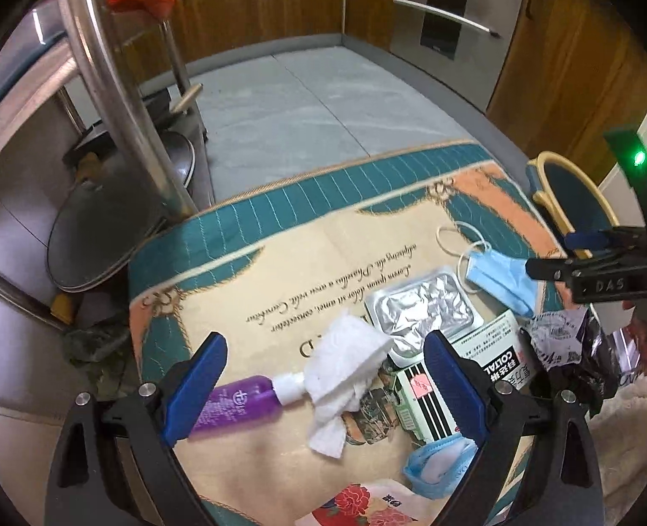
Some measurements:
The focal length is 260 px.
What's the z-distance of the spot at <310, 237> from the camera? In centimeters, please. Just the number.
24.6
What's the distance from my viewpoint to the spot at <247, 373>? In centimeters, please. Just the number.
18.8
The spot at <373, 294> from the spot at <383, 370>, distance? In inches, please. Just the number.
2.6
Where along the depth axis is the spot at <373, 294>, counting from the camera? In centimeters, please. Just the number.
21.7
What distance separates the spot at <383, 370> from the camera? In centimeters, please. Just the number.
18.9
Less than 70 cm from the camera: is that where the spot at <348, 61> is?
No
